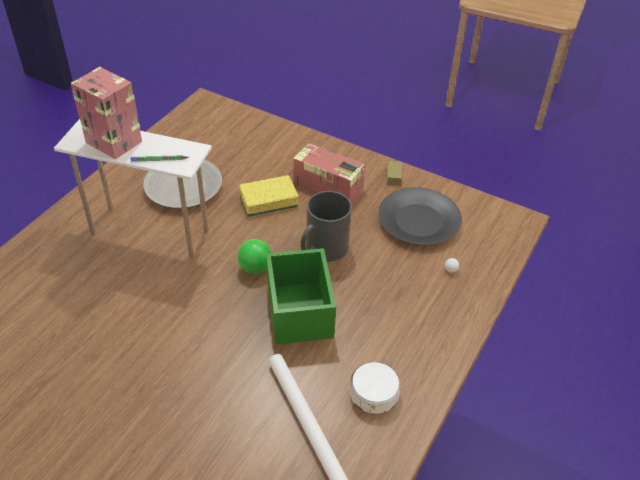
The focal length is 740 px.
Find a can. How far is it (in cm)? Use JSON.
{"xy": [375, 387], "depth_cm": 122.3}
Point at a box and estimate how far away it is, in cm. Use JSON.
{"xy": [328, 171], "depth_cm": 155.8}
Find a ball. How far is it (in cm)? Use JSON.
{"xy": [253, 256], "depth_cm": 139.7}
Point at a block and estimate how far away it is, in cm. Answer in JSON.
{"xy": [394, 173], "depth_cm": 163.3}
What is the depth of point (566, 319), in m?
2.302
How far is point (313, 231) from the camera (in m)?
1.427
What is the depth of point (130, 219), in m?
1.543
